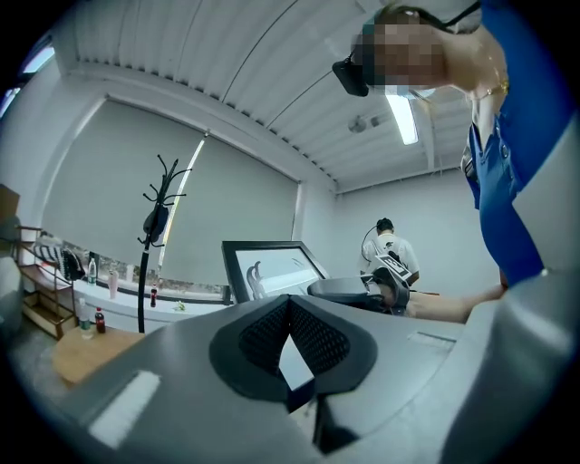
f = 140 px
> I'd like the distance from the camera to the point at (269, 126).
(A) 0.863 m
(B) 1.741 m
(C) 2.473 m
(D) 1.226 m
(B) 1.741 m
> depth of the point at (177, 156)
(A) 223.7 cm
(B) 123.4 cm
(B) 123.4 cm
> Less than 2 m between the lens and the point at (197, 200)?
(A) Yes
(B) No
(A) Yes
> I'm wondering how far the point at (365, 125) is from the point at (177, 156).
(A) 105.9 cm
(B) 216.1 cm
(B) 216.1 cm
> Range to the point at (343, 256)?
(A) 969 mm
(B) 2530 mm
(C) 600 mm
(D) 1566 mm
(B) 2530 mm
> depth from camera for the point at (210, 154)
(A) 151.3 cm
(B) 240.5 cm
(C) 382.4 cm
(A) 151.3 cm
